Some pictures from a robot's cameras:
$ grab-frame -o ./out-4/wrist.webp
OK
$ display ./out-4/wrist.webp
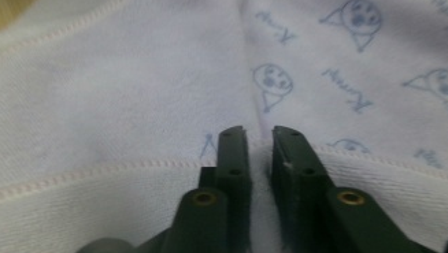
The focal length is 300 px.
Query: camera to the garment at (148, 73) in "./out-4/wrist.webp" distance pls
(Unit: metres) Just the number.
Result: 0.140
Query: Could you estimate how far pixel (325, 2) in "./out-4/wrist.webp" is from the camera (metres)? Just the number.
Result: 0.157
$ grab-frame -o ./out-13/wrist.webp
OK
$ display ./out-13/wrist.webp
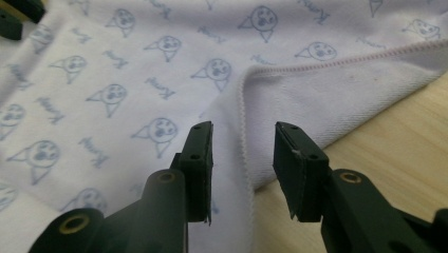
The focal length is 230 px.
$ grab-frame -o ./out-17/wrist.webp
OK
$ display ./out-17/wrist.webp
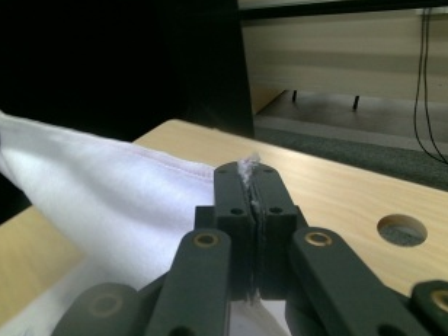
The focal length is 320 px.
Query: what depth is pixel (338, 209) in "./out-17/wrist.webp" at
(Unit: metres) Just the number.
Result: 0.410
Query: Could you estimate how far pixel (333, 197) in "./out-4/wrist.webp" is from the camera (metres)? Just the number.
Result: 0.067
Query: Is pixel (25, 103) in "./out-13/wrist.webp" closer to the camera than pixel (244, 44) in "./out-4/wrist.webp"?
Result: no
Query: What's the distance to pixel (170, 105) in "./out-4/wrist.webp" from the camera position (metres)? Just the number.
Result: 0.127
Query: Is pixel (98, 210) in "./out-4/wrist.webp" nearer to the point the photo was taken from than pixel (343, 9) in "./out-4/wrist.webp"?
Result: yes
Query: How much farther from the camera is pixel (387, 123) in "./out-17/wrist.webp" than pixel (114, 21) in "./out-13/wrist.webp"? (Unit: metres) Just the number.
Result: 1.433
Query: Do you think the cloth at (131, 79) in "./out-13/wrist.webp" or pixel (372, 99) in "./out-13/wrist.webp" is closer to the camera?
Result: pixel (372, 99) in "./out-13/wrist.webp"
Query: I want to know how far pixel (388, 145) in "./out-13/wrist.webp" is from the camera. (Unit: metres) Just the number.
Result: 0.140
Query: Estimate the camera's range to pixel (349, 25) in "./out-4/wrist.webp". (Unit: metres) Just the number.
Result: 0.149
